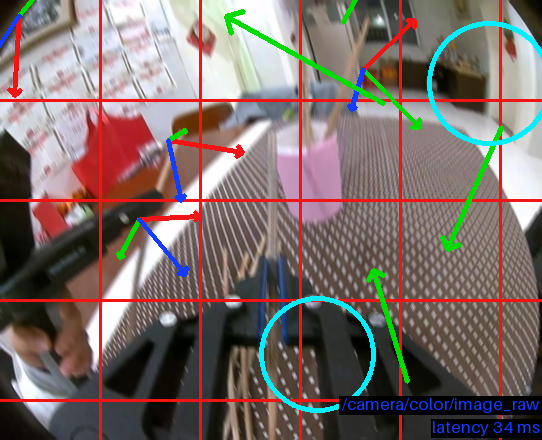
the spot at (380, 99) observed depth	271.2 centimeters
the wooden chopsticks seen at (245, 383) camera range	14.5 centimeters
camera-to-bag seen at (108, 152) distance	66.1 centimeters
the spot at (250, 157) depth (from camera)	47.5 centimeters
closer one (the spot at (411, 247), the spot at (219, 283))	The spot at (411, 247)
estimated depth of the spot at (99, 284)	28.8 centimeters
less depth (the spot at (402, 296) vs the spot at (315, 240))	The spot at (402, 296)
